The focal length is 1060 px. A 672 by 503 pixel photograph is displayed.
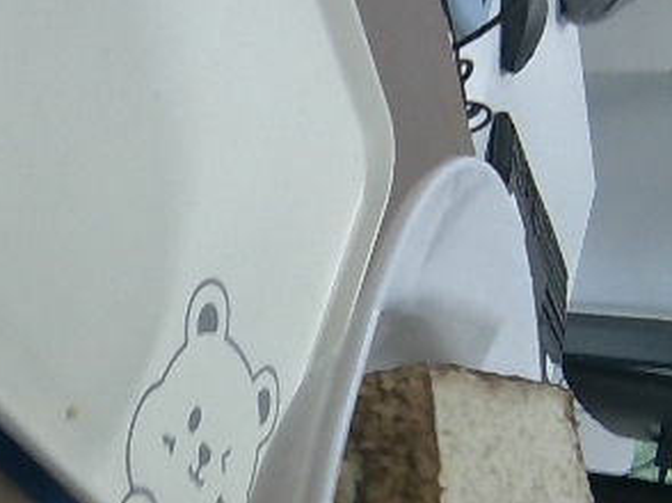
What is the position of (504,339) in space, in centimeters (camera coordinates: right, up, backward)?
(4.2, -2.3, -27.9)

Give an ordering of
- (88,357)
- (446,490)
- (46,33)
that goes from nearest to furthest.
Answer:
1. (446,490)
2. (46,33)
3. (88,357)

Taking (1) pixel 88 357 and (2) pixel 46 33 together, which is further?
(1) pixel 88 357

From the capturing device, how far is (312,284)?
0.51m

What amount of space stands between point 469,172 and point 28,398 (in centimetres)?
15.2

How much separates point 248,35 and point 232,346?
126 mm

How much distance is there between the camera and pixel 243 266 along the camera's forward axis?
17.46 inches

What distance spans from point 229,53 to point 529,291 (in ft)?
0.59

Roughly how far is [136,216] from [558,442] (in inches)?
7.28

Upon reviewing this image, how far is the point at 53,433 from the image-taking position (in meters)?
0.33

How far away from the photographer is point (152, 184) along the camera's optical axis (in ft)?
1.22

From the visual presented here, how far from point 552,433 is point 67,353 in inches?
6.54

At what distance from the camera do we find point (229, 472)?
17.48 inches

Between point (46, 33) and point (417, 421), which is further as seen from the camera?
point (46, 33)

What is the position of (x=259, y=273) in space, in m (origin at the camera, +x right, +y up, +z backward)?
(-0.033, -0.009, -0.458)

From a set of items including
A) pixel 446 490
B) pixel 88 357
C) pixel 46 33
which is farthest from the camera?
pixel 88 357

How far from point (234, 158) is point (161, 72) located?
0.213 feet

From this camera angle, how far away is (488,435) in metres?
0.21

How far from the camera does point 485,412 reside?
210 mm

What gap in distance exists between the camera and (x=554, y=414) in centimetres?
23.4

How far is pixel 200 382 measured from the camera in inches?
16.38

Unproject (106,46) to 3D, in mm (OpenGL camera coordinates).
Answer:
(-74, 66, -343)
